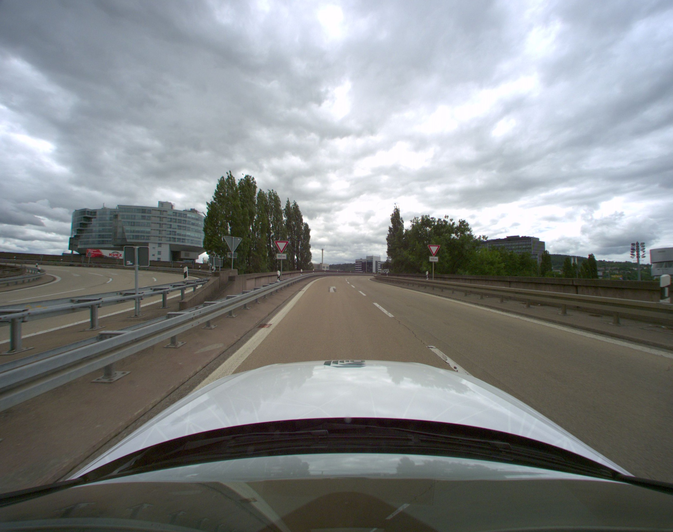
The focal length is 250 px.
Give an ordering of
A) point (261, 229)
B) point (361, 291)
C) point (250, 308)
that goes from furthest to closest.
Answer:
1. point (261, 229)
2. point (361, 291)
3. point (250, 308)

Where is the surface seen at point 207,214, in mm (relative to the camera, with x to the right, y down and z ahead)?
(-17723, -6460, 33266)

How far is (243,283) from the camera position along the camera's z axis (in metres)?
10.8

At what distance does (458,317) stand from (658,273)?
13.0 feet

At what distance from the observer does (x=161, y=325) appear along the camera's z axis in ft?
12.1

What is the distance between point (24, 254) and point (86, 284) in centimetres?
6051

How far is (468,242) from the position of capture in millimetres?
25399

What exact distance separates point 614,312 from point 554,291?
250 centimetres

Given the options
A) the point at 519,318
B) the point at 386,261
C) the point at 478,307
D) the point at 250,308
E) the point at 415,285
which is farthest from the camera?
the point at 386,261

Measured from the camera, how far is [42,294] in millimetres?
14698

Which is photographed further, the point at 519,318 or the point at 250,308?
the point at 250,308

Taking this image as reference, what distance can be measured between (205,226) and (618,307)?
38.0m

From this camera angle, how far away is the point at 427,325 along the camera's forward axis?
6.43 metres

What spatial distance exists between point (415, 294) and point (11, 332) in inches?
565

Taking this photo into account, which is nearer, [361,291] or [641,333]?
[641,333]

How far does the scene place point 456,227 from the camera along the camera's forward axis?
29.7m

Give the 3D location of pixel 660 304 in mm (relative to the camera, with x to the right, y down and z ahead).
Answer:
(6265, 767, 4943)

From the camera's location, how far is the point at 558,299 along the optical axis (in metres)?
7.20

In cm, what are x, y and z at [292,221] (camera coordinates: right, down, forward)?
(-1135, -991, 5824)

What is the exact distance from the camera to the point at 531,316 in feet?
24.3

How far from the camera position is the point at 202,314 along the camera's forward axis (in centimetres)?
499

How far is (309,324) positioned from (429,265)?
814 inches

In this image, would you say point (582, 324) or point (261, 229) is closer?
point (582, 324)
